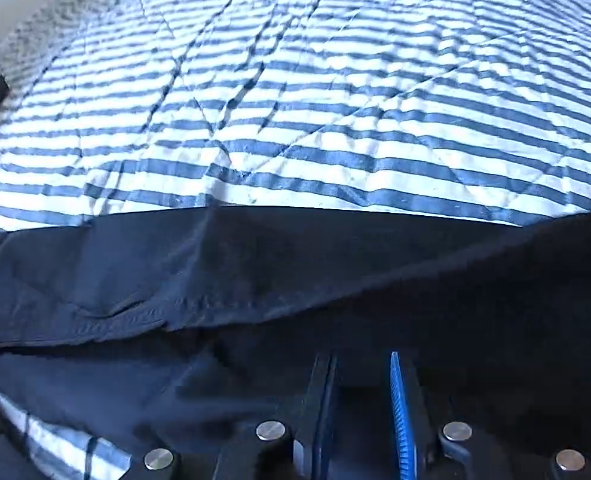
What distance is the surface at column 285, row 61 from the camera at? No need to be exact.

26 cm.

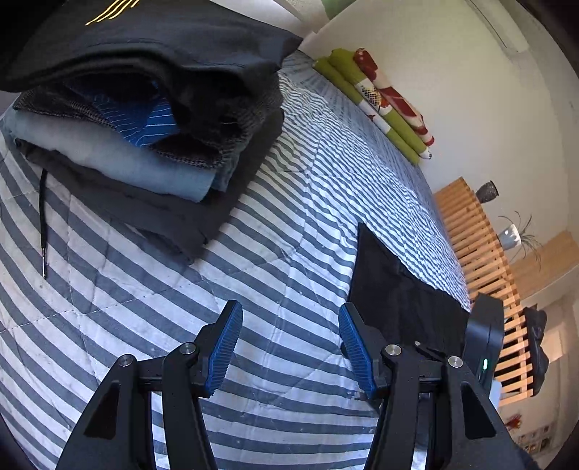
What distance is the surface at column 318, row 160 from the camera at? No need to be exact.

34 cm.

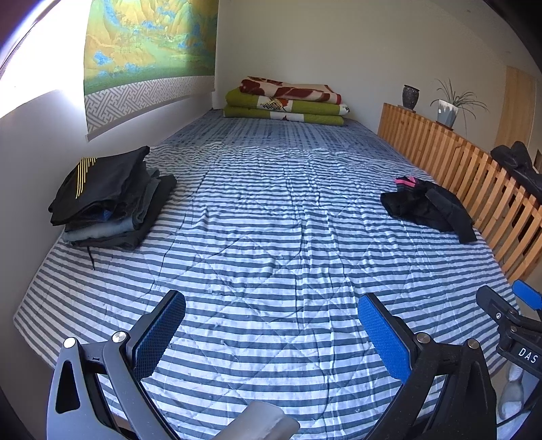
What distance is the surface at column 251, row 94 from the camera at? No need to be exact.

120 cm.

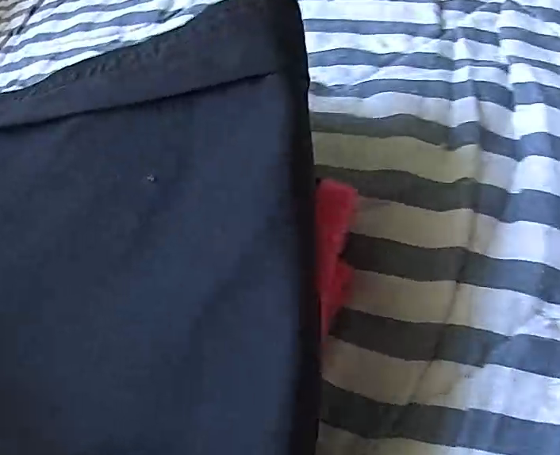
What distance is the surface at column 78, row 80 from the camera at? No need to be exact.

15 cm.

